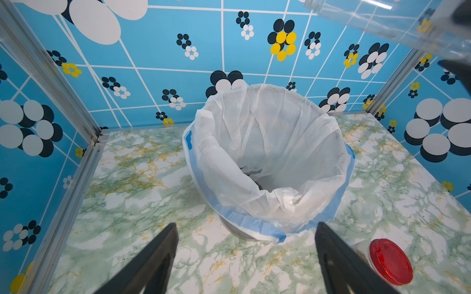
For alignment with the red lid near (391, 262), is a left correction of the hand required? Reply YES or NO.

NO.

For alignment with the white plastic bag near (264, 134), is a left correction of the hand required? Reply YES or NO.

NO.

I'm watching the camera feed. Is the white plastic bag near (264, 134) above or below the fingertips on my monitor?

Above.

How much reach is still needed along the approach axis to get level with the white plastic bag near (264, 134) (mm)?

316mm.

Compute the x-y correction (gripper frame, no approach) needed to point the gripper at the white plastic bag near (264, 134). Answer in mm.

Right: 53mm; down: 92mm.

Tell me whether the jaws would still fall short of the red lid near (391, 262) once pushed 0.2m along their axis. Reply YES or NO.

NO.

